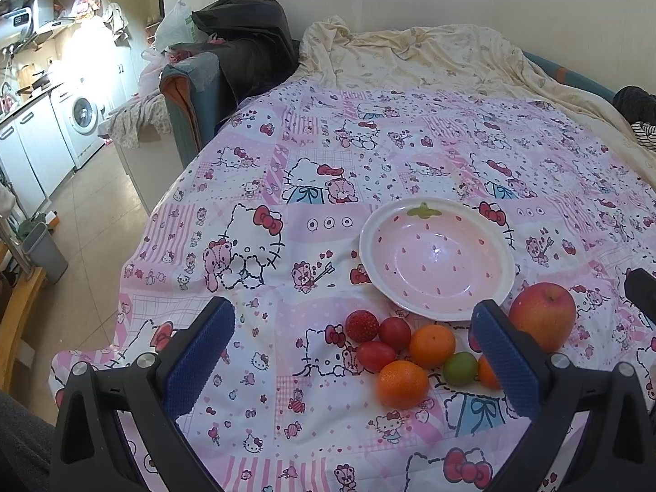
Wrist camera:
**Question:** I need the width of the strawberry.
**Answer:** 32 mm, roughly.

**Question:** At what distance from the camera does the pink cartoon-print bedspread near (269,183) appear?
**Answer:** Maybe 396 mm.

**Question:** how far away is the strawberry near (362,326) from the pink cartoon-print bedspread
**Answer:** Estimated: 251 mm.

